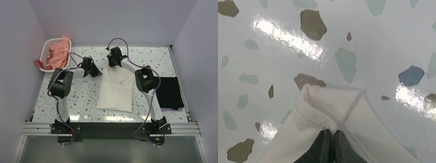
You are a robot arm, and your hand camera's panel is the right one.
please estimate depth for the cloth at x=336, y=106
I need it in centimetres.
15.5
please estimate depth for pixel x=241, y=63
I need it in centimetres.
16.8
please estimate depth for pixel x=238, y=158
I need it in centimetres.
16.9
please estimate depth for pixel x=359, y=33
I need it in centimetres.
15.4
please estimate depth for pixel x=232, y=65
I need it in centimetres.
16.9
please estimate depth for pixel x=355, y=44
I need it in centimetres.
15.4
